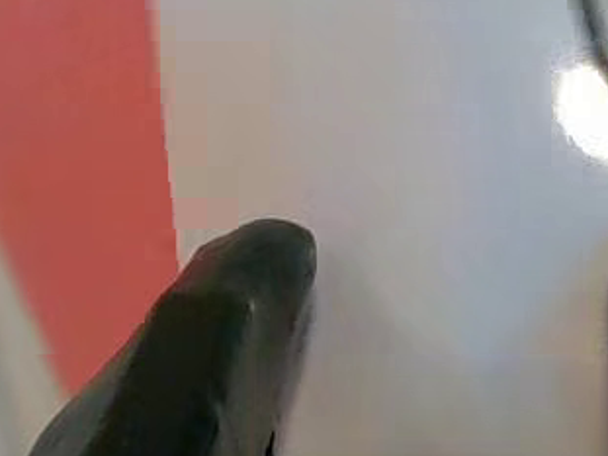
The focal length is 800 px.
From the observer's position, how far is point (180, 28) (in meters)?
0.128

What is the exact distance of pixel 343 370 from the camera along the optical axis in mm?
101

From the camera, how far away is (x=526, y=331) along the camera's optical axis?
3.93 inches

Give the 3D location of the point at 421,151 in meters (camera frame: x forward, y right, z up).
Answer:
(0.111, 0.016, 0.011)

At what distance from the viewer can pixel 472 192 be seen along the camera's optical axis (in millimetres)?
107

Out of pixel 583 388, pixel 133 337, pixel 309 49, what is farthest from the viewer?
pixel 309 49

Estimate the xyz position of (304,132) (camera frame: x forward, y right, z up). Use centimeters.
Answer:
(11.7, 0.0, 1.4)

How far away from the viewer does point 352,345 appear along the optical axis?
10.2 cm

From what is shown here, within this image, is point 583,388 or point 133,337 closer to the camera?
point 133,337

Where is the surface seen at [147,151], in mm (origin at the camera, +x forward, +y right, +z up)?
(126, -24, 12)

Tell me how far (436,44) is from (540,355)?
0.155 feet

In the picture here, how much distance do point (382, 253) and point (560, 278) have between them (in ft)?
0.078

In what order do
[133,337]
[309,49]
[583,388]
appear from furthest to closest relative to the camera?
[309,49] > [583,388] > [133,337]

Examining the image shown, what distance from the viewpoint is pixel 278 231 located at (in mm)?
92

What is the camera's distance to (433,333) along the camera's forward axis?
4.02 inches

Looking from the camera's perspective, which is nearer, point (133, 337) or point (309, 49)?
point (133, 337)

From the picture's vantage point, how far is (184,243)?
118 mm

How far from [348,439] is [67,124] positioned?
7.2 centimetres

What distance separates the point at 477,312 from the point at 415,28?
1.71 inches

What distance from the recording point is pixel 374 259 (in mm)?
108

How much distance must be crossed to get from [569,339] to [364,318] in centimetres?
2.6

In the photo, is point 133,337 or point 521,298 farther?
point 521,298

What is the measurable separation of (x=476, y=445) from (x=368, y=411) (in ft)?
0.044
